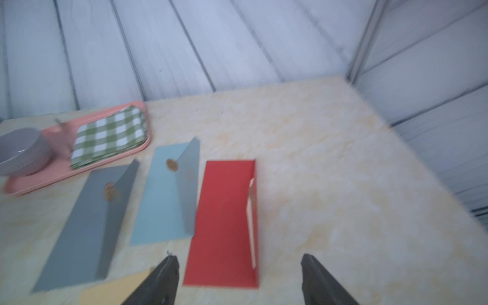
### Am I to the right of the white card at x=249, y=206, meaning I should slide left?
no

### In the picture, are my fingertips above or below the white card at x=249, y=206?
The fingertips appear below the white card at x=249, y=206 in the picture.

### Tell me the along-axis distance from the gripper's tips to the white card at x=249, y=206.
The white card at x=249, y=206: 158 millimetres.

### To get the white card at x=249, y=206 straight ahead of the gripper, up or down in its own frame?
It's down in the gripper's frame.

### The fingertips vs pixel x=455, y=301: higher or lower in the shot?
The fingertips are higher in the shot.

